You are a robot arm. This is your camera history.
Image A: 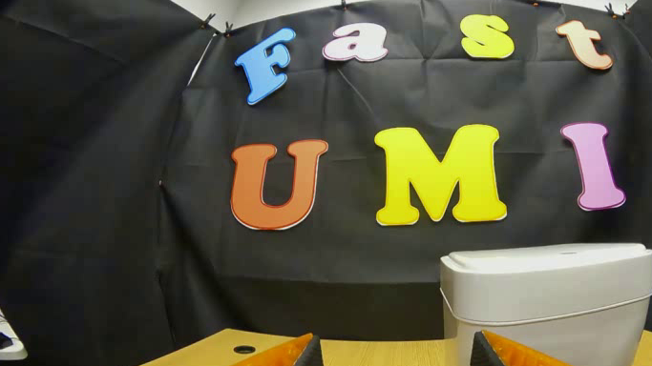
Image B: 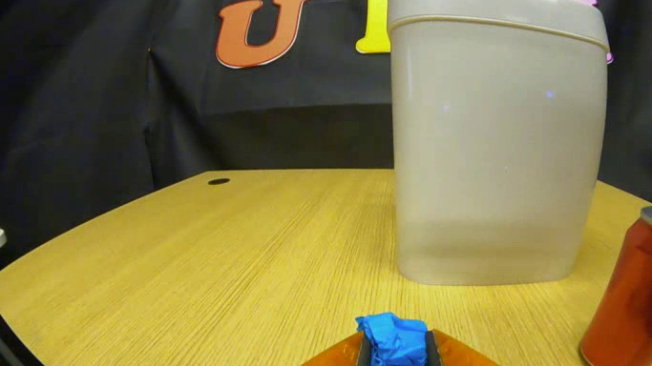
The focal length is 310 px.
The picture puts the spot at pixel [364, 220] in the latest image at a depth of 419 millimeters.
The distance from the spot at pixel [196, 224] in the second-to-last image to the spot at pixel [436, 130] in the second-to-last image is 741 millimeters.
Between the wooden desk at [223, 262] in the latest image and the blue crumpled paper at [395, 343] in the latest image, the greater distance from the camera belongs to the wooden desk.
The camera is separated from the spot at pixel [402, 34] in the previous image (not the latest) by 894 millimeters.
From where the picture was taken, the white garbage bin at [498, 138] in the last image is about 186 millimeters away.
